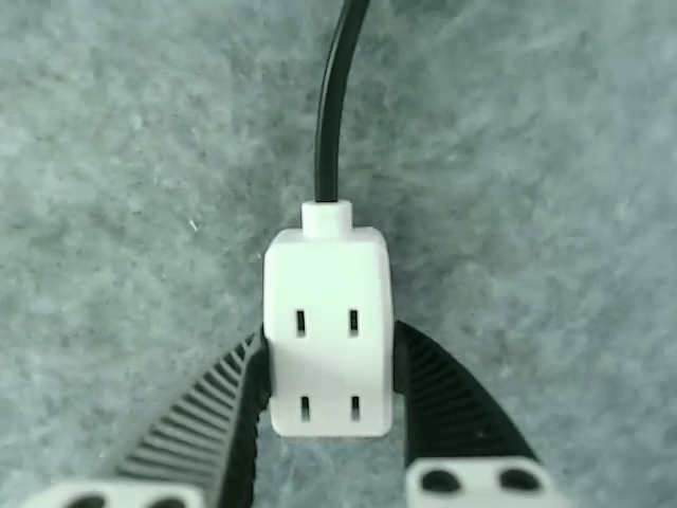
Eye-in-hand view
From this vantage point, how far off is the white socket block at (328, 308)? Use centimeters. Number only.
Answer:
10.7
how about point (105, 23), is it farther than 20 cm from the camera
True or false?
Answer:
false
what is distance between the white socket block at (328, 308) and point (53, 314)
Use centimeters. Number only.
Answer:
7.6
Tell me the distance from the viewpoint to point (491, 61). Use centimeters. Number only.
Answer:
10.3
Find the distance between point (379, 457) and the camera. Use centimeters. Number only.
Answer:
14.6
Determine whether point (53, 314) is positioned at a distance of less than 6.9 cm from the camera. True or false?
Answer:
false
